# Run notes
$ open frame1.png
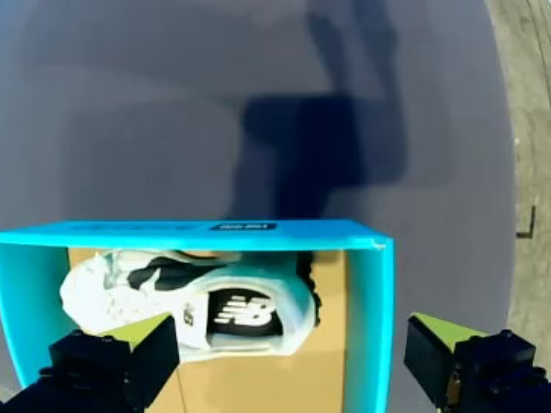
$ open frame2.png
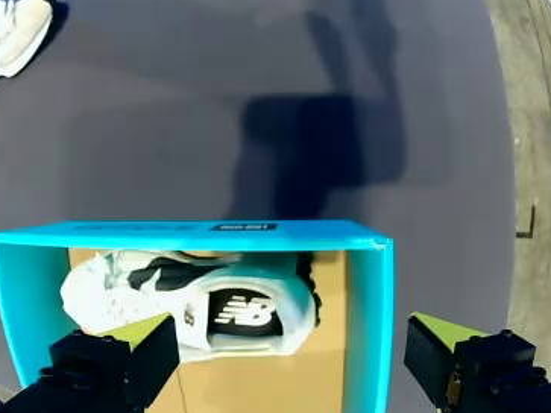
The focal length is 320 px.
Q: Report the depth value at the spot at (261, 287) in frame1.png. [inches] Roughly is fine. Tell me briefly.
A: Roughly 10 inches from the viewpoint.
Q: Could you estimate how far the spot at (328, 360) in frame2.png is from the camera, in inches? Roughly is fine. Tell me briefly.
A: It's roughly 14 inches from the lens.
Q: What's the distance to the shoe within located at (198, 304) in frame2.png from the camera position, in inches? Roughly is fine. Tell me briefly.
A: Depth: 10 inches.
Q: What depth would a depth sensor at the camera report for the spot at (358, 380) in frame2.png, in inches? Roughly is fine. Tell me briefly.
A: I'd estimate 11 inches.
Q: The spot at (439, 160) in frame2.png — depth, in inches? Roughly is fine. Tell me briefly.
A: Around 14 inches.
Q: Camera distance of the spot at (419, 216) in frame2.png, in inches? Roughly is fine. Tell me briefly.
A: The spot at (419, 216) in frame2.png sits about 14 inches away.
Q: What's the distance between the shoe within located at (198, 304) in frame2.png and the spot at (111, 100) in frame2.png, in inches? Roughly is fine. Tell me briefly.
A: About 11 inches apart.
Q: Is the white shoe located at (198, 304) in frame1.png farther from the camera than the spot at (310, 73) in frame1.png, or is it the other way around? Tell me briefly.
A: The spot at (310, 73) in frame1.png.
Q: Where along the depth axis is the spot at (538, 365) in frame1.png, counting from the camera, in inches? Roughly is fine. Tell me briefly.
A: Approximately 44 inches.
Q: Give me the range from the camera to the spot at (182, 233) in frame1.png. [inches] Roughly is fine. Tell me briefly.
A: Roughly 10 inches.
